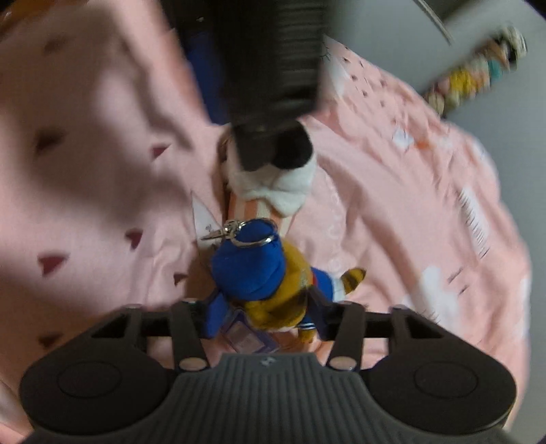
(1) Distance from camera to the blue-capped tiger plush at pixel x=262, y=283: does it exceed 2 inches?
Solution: Yes
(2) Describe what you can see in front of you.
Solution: A small blue and yellow plush toy with a metal ring on top lies on pale pink fabric with dark red marks, just beyond my black gripper fingers. A whitish toy with a dark top is behind it, and a dark, blurry object comes in from the top of the view. Something colourful is out of focus in the background at the upper right.
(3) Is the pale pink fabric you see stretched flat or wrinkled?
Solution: The fabric is wrinkled, with visible folds.
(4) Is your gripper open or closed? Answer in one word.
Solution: Open
